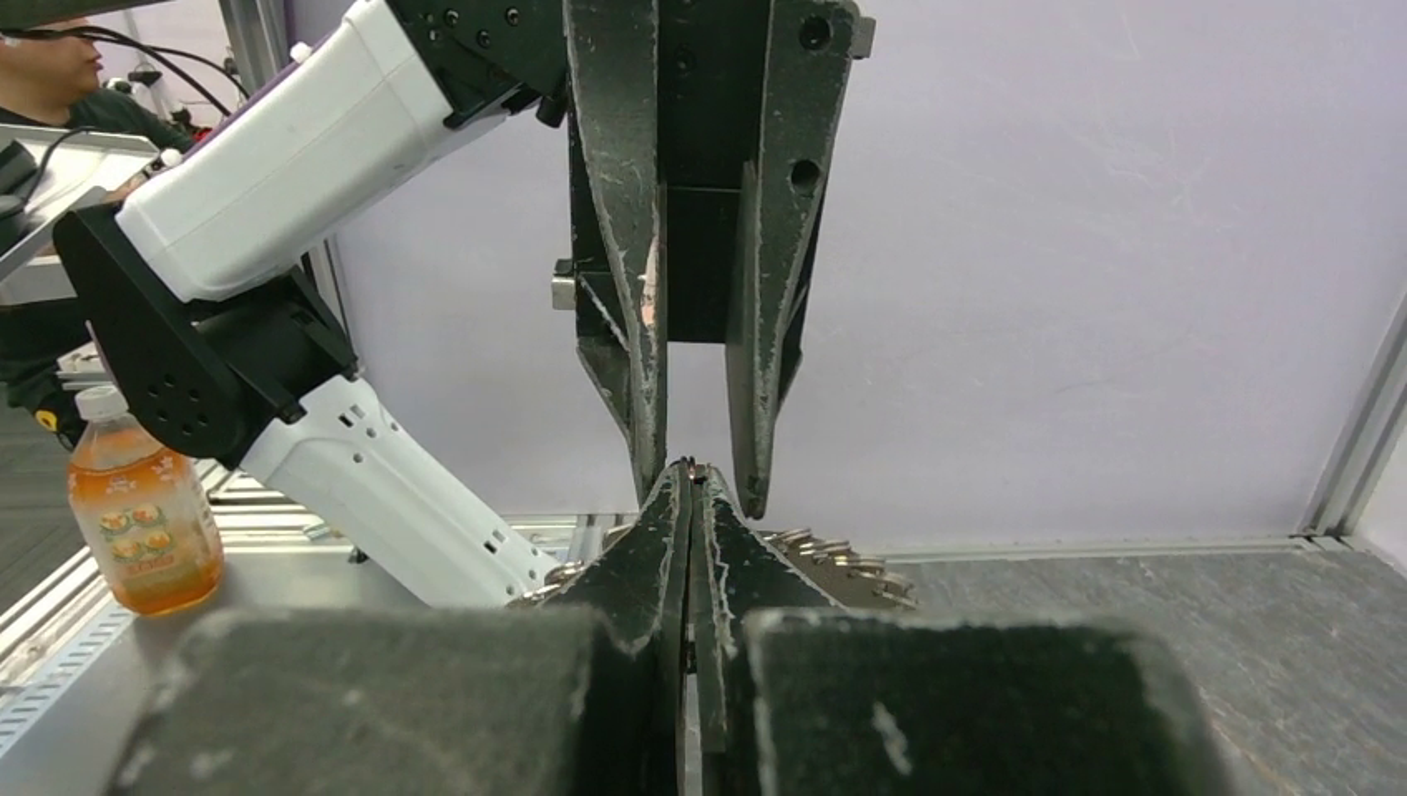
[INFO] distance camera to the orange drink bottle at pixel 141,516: 59 centimetres.
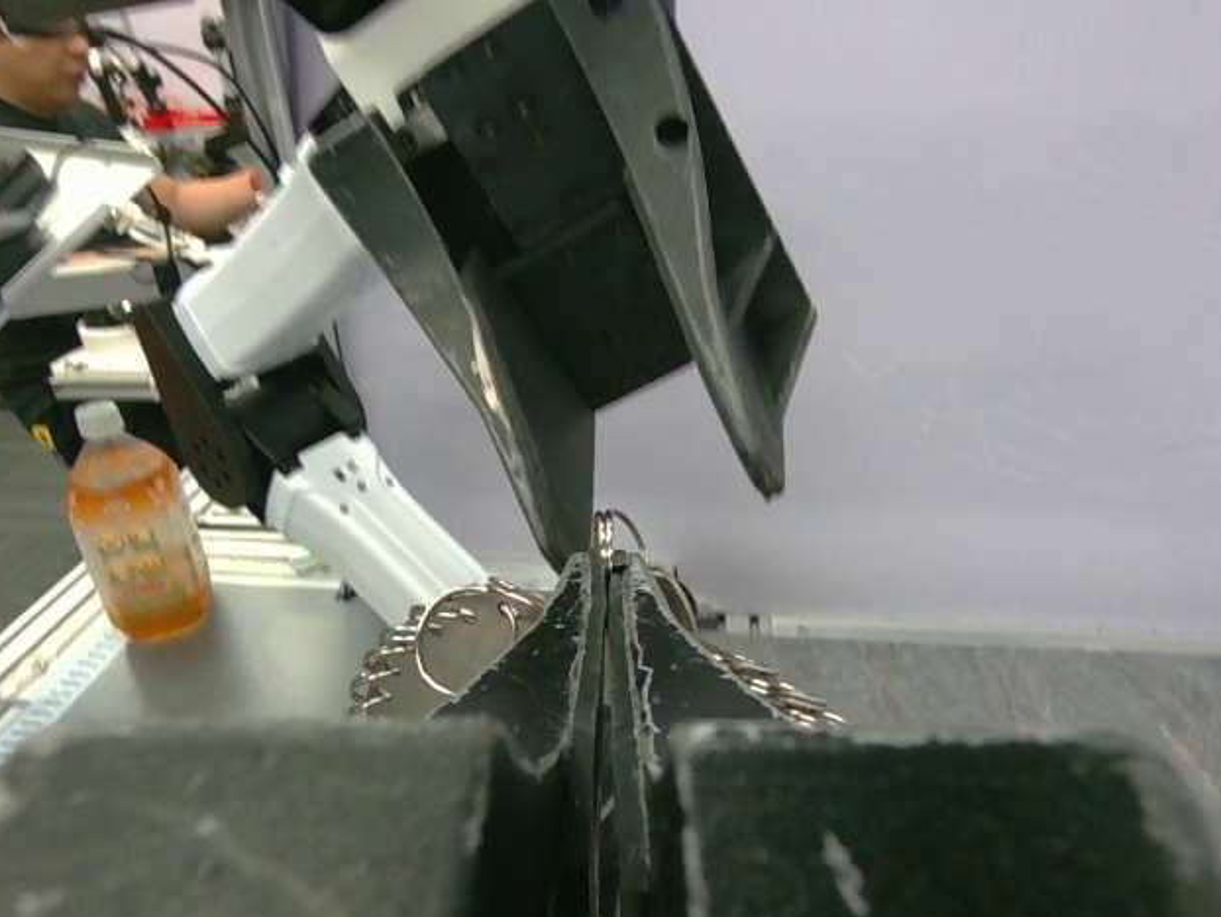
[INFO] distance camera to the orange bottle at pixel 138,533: 68 centimetres.
